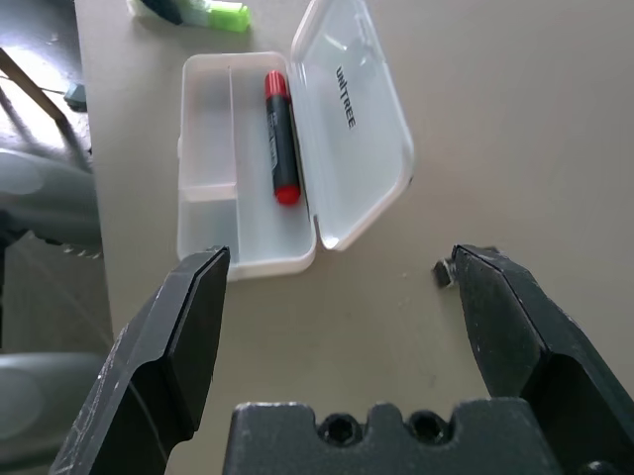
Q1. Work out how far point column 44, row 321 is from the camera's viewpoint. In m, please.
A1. It's 0.952 m away.

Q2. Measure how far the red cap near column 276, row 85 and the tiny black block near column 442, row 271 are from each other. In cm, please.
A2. The distance is about 19.2 cm.

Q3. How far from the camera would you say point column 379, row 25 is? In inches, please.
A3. Around 14.9 in.

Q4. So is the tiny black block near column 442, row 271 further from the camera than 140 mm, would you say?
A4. yes

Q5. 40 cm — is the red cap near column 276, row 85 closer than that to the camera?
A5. yes

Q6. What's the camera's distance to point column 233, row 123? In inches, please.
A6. It's about 12.1 in away.

